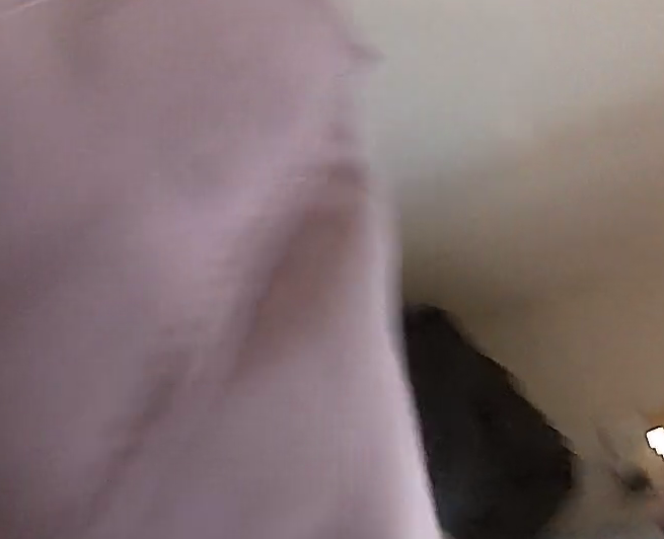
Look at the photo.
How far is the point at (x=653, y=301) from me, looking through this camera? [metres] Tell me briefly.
Close to 1.00 metres.
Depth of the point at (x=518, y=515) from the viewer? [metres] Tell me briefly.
Somewhere near 0.83 metres.
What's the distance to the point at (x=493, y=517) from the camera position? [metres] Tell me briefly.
About 0.82 metres.
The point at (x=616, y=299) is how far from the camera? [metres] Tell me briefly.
Approximately 1.02 metres.
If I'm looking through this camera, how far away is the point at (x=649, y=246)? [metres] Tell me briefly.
About 0.87 metres.
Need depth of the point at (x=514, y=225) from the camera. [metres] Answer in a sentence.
That's 0.75 metres.
